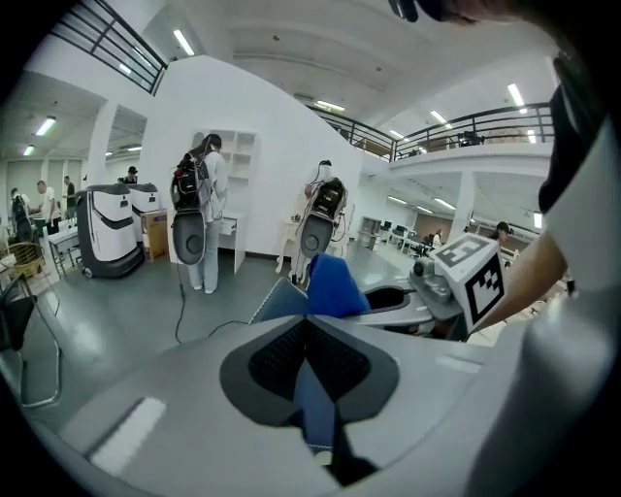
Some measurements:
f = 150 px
Operator: The spot at pixel (x=220, y=187) and the cloth seen at (x=334, y=284): which is further from the camera?
Robot: the spot at pixel (x=220, y=187)
Operator: The spot at pixel (x=411, y=299) and the spot at pixel (x=370, y=260): which is further from the camera?
Robot: the spot at pixel (x=370, y=260)
Operator: The spot at pixel (x=181, y=287) and the spot at pixel (x=414, y=172): which is further from the camera?
Robot: the spot at pixel (x=414, y=172)
Operator: What's the distance to the spot at pixel (x=238, y=247) from the camera position?
Robot: approximately 1.80 meters
Operator: Can you tell if the spot at pixel (x=228, y=151) is more than 1 meter away from the camera?
Robot: yes
Operator: Tell me how far it is between the cloth seen at (x=334, y=284) and the spot at pixel (x=414, y=172).
Robot: approximately 4.36 meters
